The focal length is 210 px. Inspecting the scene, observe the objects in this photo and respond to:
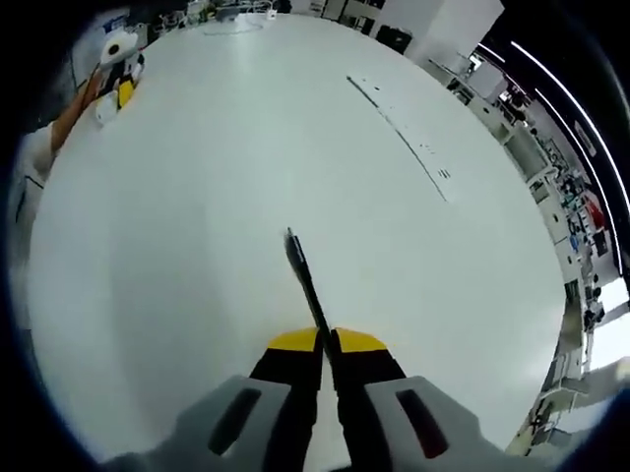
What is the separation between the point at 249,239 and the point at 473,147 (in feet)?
1.560

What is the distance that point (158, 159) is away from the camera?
0.134 meters

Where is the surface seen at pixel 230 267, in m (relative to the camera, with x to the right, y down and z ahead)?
(-0.062, 0.018, 0.122)

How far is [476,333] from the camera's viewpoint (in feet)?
0.514

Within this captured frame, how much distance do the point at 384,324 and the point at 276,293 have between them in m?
0.079

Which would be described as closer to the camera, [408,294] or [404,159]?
[408,294]

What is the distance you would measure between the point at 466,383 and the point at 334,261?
0.183 m

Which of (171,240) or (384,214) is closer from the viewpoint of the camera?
(171,240)

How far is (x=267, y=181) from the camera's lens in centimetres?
15.6

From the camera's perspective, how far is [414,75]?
49.6 cm

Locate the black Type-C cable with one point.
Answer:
(307,285)

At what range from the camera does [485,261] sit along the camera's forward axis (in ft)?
0.657

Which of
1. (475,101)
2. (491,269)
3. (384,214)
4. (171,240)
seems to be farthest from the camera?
(475,101)

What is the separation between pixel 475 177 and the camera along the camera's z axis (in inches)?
10.88

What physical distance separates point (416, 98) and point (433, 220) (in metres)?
0.344

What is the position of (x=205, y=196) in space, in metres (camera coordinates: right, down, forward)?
(-0.092, -0.033, 0.135)

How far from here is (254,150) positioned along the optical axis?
0.165 m

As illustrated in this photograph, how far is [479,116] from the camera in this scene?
1326 millimetres
